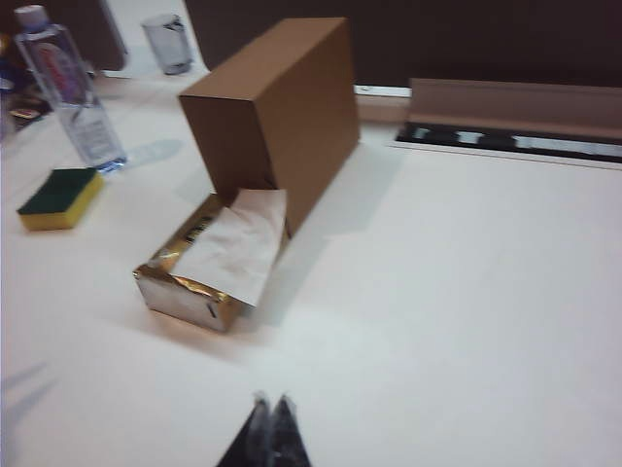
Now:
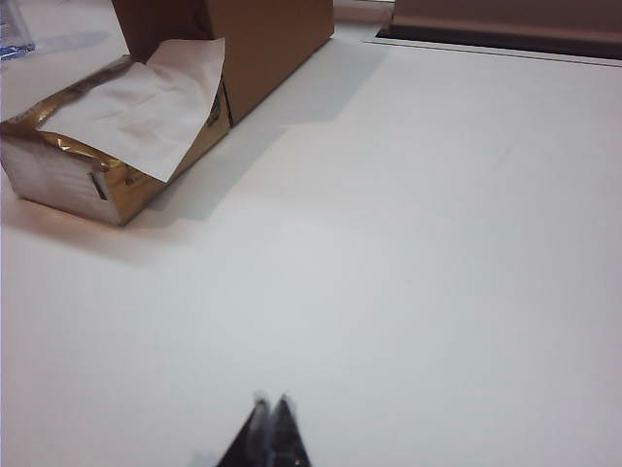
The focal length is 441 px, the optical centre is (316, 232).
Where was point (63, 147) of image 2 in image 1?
[189, 287]
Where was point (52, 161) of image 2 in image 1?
[180, 294]
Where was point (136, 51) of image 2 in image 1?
[221, 192]
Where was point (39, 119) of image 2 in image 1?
[169, 265]
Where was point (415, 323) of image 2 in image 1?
[427, 408]
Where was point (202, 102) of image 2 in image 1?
[273, 240]
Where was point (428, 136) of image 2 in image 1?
[437, 245]
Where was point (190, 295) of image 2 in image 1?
[277, 387]
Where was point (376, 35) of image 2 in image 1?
[395, 138]
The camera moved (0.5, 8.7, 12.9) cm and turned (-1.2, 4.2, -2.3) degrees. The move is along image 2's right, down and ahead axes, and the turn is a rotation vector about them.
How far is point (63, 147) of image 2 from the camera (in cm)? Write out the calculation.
Same point in image 1: (189, 287)
Lens distortion: small
With the camera's turn undone = (189, 287) rotated by (1.2, -4.2, 2.3) degrees = (152, 273)
Parallax in y = 273 − 147 = 126 px
Pixels from centre = 273 − 232 = 41 px
Depth = (focal length × move down − pixels from centre × move ahead) / parallax = (441 × 8.7 − 41 × 12.9) / 126 = (3836.7 − 528.9) / 126 = 3307.8 / 126 = 26.3 cm
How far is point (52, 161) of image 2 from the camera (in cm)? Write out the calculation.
Same point in image 1: (180, 294)
Lens distortion: small
With the camera's turn undone = (180, 294) rotated by (1.2, -4.2, 2.3) degrees = (142, 280)
Parallax in y = 280 − 161 = 119 px
Pixels from centre = 280 − 232 = 48 px
Depth = (focal length × move down − pixels from centre × move ahead) / parallax = (441 × 8.7 − 48 × 12.9) / 119 = (3836.7 − 619.2) / 119 = 3217.5 / 119 = 27.0 cm
